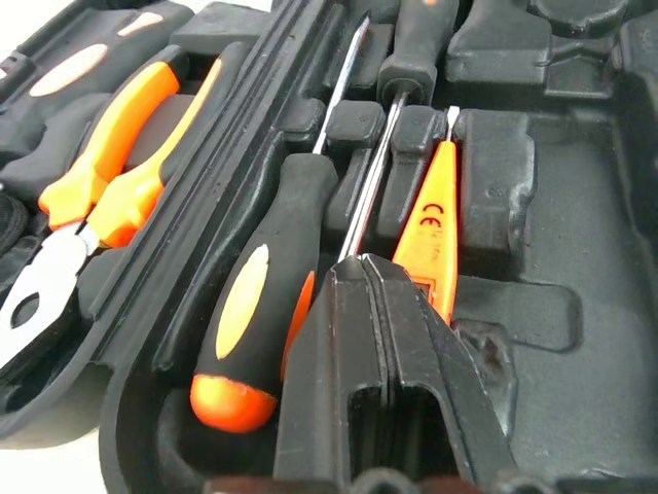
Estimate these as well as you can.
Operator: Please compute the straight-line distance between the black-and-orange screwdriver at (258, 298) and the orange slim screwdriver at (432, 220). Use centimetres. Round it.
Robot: 5 cm
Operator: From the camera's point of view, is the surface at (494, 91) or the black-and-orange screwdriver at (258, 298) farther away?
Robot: The surface at (494, 91)
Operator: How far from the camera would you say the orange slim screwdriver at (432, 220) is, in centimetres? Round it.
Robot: 11 cm
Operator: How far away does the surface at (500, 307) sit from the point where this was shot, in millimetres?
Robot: 112 mm
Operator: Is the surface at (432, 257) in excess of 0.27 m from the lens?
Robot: No
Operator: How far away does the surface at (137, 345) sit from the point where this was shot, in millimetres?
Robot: 100 mm
